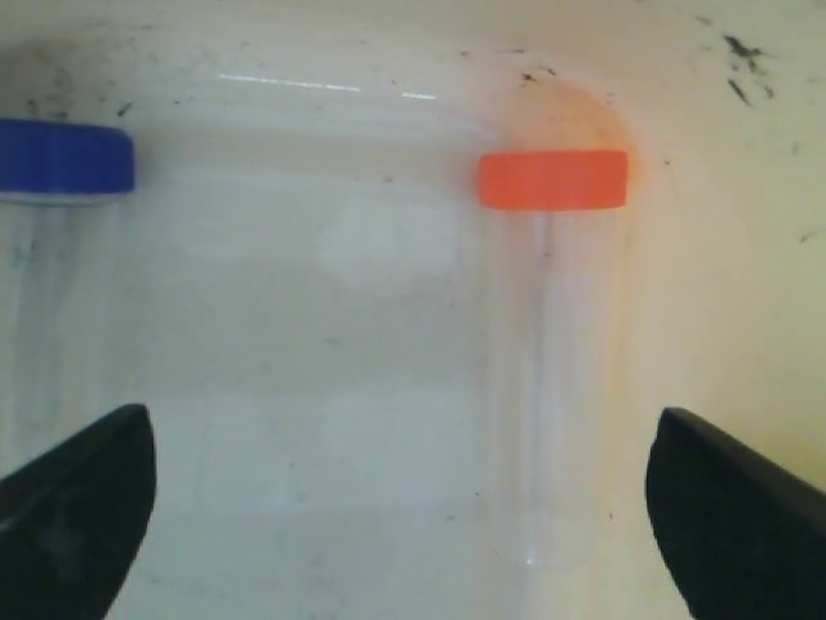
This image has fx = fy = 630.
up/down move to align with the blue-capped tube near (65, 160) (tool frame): 49 mm up
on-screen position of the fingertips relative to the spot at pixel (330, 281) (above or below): Below
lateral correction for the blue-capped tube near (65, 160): Left
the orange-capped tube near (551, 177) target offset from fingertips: 35 mm right, 42 mm up, 50 mm forward
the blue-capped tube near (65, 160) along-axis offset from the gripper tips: 32 mm
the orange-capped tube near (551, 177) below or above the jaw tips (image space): Above
